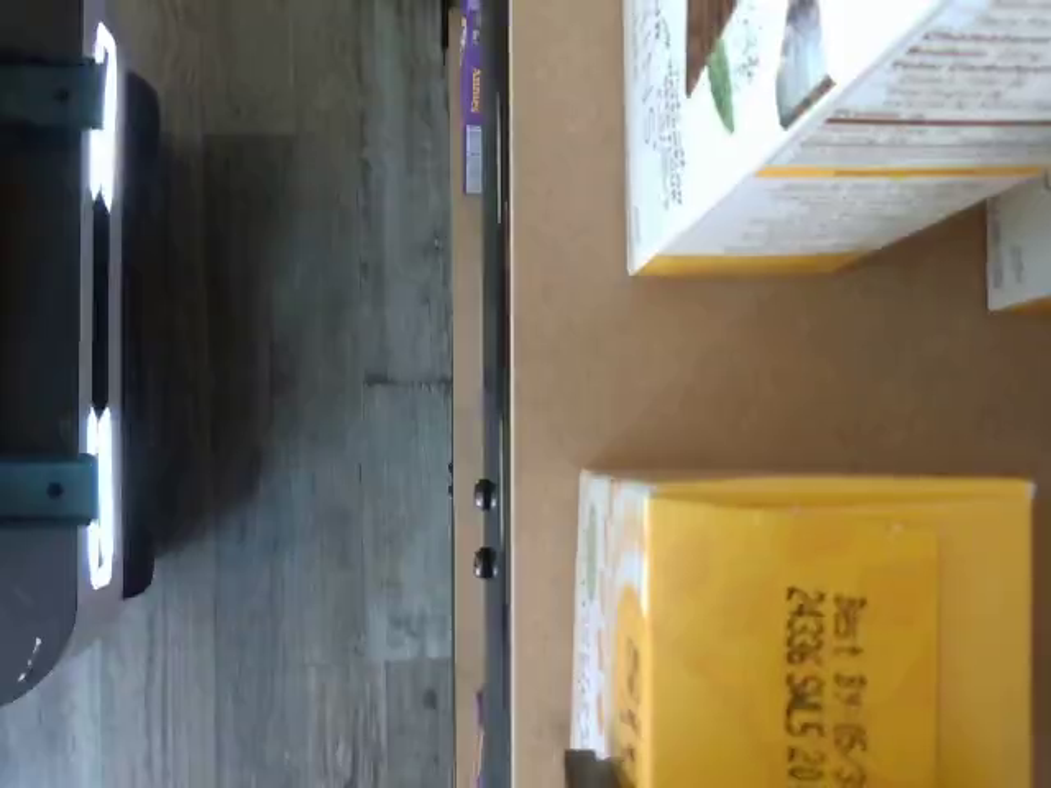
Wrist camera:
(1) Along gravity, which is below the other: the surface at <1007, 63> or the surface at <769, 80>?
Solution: The surface at <769, 80>
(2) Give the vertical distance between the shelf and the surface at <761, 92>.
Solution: 4.2 in
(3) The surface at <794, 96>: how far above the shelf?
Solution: 4.6 in
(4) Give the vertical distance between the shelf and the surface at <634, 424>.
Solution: 0.0 in
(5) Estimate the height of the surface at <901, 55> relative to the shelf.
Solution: 5.5 in
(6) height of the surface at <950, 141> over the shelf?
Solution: 4.3 in
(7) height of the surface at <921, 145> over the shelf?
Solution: 4.3 in
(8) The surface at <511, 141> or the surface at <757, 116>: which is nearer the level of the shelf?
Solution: The surface at <511, 141>
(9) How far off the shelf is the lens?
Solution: 9.6 in
